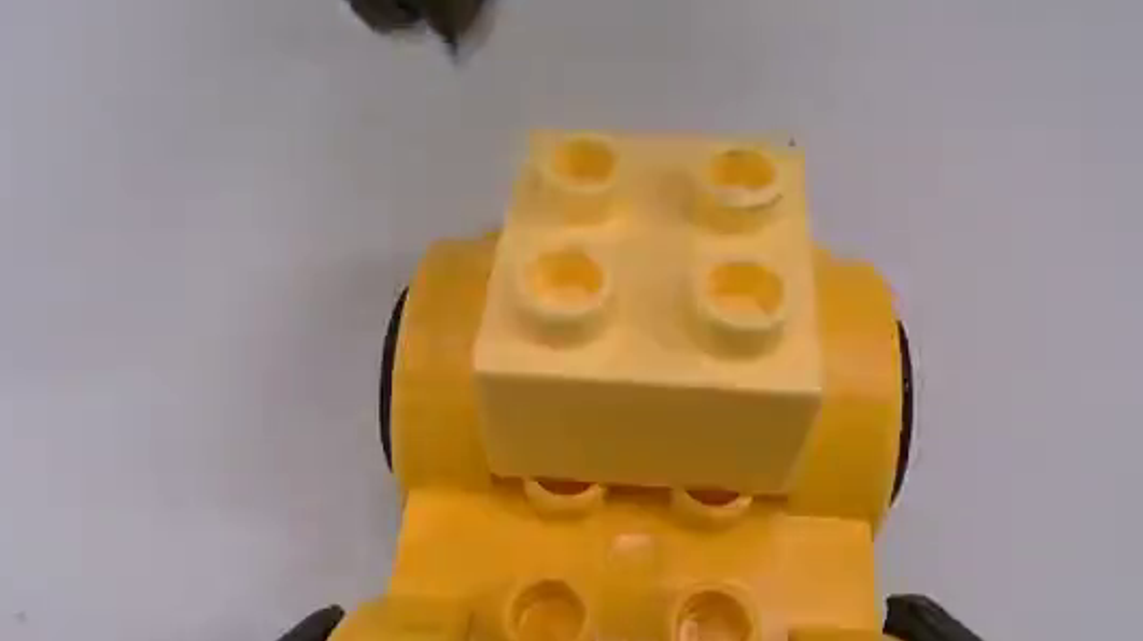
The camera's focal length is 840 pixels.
The paler yellow brick appears at a camera distance of 78 millimeters.
To grasp the paler yellow brick, the gripper must open about 32 millimeters.
